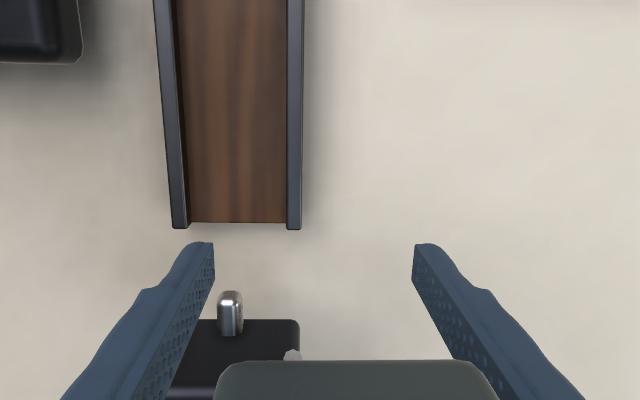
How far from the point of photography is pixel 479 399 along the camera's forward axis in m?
0.042

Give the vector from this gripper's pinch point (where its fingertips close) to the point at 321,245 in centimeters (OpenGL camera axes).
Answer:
(0.3, -0.7, -12.2)

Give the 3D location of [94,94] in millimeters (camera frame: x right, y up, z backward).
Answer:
(-140, 66, -252)

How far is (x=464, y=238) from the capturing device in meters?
0.292

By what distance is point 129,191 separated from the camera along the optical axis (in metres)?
0.272

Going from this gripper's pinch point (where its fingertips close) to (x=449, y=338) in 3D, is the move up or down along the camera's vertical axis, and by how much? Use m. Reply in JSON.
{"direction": "down", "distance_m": 0.018}

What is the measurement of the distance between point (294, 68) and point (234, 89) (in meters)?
0.039

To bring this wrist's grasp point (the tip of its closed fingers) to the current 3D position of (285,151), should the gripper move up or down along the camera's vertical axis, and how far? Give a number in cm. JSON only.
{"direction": "up", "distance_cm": 5.5}

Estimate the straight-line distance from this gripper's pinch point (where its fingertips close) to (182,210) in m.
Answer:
0.115

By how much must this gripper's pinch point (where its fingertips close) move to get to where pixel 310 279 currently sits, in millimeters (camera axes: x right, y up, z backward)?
(-5, -33, -130)

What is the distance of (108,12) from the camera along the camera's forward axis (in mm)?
239

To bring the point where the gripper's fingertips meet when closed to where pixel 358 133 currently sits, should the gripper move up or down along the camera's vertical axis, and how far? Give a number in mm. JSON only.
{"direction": "up", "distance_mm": 69}

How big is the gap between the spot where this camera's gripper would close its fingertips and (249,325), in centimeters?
9.4

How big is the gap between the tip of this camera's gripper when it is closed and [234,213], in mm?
109

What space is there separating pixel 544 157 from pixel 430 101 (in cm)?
9.0

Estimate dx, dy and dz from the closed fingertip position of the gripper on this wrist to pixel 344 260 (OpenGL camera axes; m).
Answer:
(0.020, -0.018, -0.126)

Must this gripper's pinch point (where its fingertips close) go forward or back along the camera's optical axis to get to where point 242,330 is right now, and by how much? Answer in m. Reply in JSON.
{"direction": "forward", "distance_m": 0.065}

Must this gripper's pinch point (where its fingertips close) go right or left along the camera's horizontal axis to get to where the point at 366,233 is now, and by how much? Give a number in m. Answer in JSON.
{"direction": "right", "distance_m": 0.035}

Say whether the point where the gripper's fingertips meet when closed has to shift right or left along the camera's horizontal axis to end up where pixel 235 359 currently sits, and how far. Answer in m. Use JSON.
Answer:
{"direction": "left", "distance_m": 0.041}

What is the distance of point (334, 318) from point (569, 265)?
17.9 centimetres
